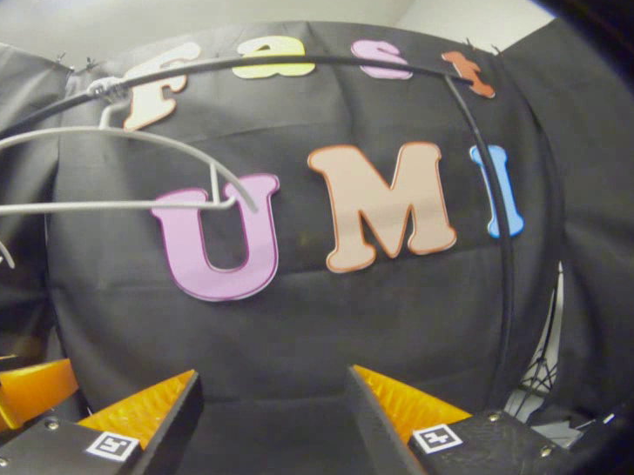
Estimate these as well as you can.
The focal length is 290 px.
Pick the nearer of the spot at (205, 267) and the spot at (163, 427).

The spot at (163, 427).

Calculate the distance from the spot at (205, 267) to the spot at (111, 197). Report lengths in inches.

About 11.7 inches.

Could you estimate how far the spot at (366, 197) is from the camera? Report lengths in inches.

About 25.6 inches.

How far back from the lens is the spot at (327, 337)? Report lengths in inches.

About 22.8 inches.

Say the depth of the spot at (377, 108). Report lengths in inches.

About 28.6 inches.

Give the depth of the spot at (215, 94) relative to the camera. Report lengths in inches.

About 26.6 inches.

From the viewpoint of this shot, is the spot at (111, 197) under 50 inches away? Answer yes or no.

Yes.

